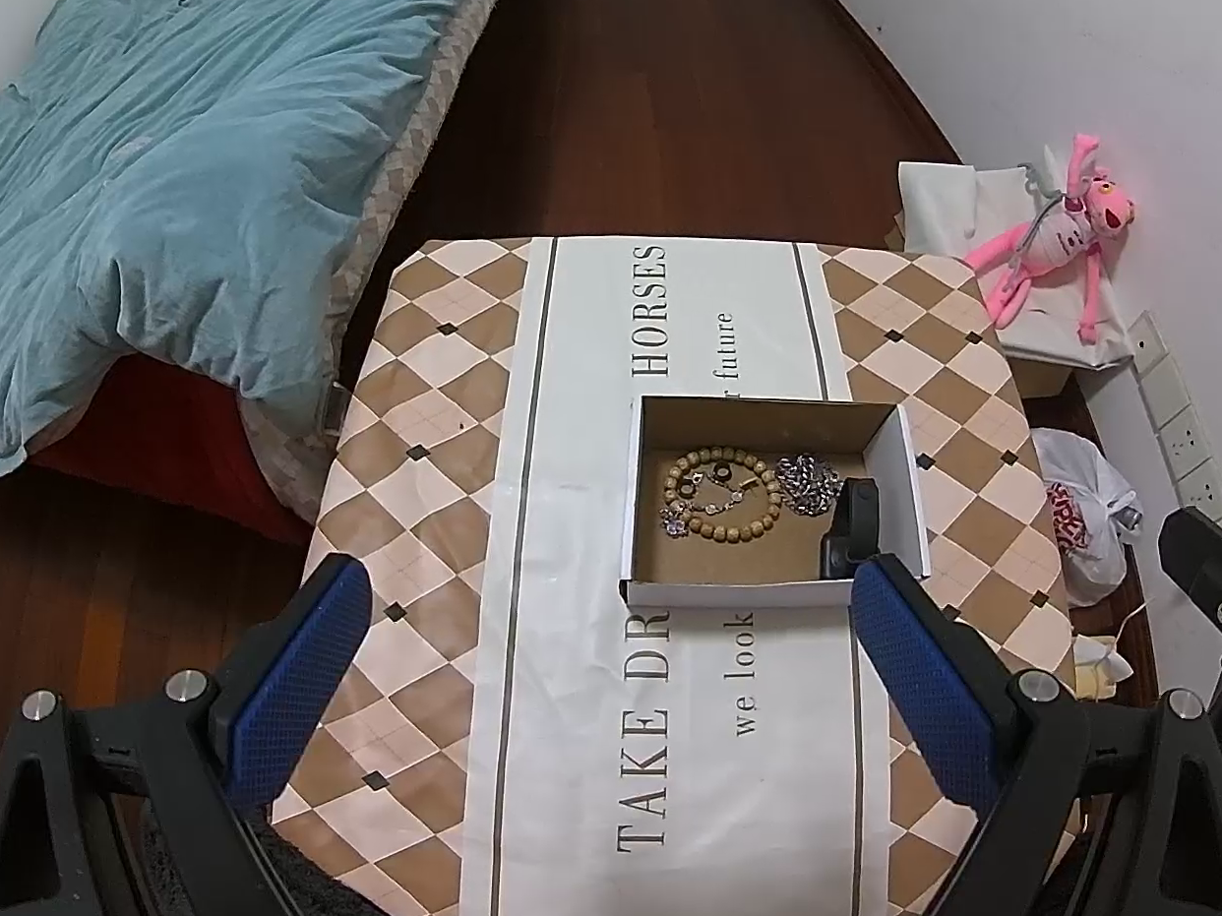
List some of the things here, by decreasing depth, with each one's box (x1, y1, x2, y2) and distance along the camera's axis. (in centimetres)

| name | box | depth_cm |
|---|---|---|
| pink panther plush toy | [964, 135, 1135, 344] | 68.0 |
| white plastic bag | [1032, 428, 1143, 606] | 62.7 |
| silver chain | [774, 455, 843, 517] | 40.8 |
| wooden bead bracelet | [662, 447, 782, 543] | 39.8 |
| white cardboard box | [620, 397, 930, 608] | 38.1 |

